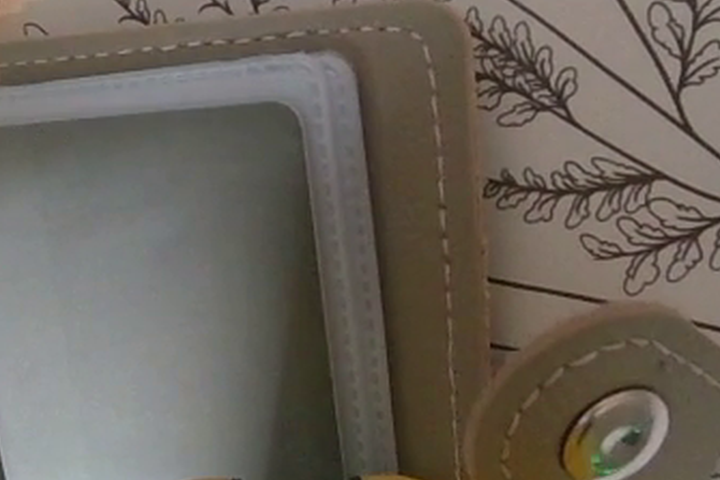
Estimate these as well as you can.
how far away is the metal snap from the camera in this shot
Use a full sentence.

The camera sees the metal snap at a depth of 89 millimetres.

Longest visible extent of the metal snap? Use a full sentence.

Based on the photo, the length of the metal snap is estimated at 13 millimetres.

